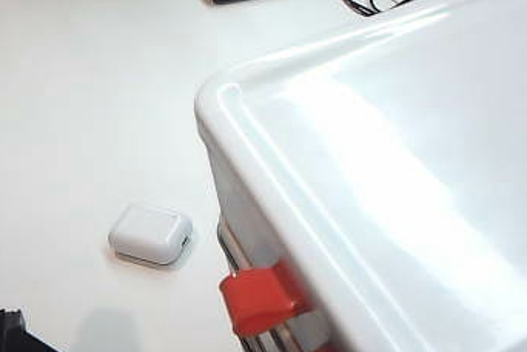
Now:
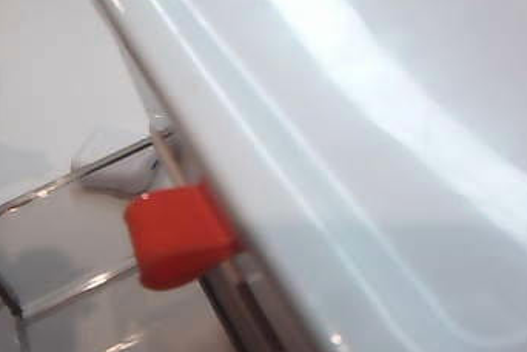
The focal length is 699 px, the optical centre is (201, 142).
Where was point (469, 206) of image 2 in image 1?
[446, 294]
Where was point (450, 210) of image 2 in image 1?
[436, 296]
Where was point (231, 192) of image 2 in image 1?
[310, 277]
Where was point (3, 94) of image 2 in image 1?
[40, 166]
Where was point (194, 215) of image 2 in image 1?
[269, 288]
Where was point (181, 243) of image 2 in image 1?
[261, 306]
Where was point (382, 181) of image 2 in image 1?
[398, 277]
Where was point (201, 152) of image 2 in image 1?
[288, 250]
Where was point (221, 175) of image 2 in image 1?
[302, 266]
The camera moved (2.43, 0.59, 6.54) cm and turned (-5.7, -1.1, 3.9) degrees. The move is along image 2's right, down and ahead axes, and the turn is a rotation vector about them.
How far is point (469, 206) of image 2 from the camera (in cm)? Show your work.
In image 1: (446, 294)
Lens distortion: small
Without the rotation = (446, 294) rotated by (5.7, 1.1, -3.9) degrees = (465, 206)
Disparity in x = 465 - 469 = -4 px, too small to triangulate
Estimated depth: about 7.9 cm
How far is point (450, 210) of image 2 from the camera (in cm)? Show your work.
In image 1: (436, 296)
Lens distortion: small
Without the rotation = (436, 296) rotated by (5.7, 1.1, -3.9) degrees = (455, 209)
Disparity in x = 455 - 450 = 5 px, too small to triangulate
Estimated depth: about 7.9 cm
